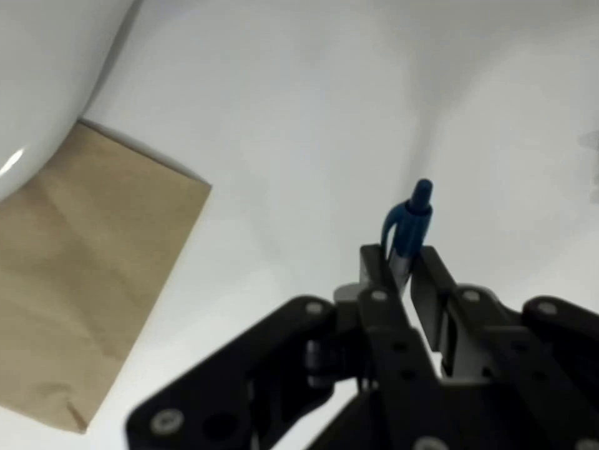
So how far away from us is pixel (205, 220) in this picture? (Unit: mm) Approximately 245 mm.
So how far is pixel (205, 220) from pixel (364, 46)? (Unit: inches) Approximately 4.7 in.
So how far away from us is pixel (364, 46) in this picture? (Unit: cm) Approximately 22.6 cm.
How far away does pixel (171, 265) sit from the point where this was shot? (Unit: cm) Approximately 25.1 cm.
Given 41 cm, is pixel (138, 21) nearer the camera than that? Yes.
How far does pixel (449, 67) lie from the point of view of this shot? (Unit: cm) Approximately 23.0 cm.
